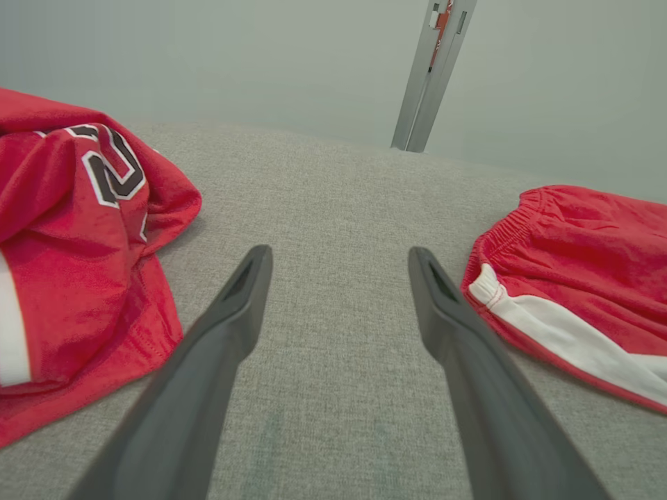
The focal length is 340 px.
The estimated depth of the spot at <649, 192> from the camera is 0.745 meters.
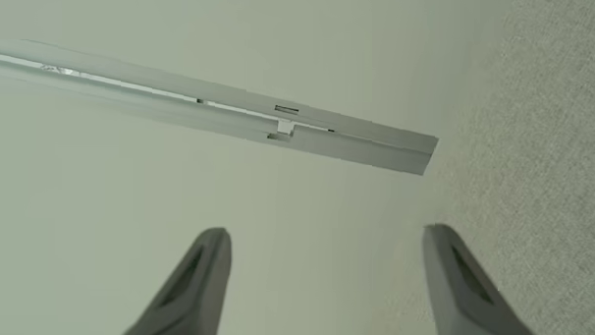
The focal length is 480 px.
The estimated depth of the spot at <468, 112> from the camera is 0.380 meters.
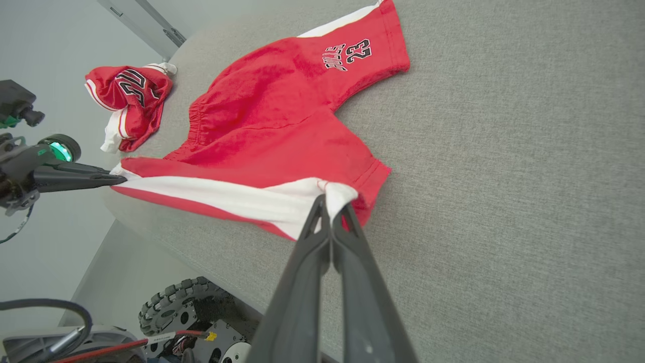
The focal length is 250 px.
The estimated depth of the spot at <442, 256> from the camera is 0.198 meters.
